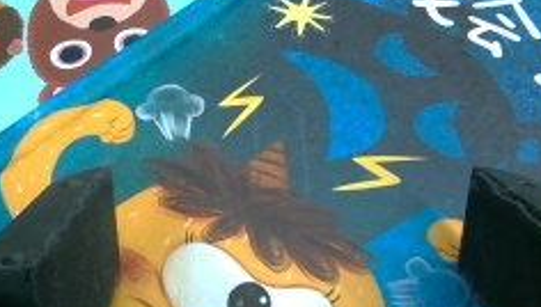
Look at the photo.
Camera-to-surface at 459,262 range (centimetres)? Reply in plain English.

10.3 cm from the camera.

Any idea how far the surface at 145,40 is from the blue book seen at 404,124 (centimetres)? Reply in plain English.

The distance is about 7.2 cm.

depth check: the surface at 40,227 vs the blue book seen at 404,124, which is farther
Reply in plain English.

The blue book seen at 404,124 lies farther out.

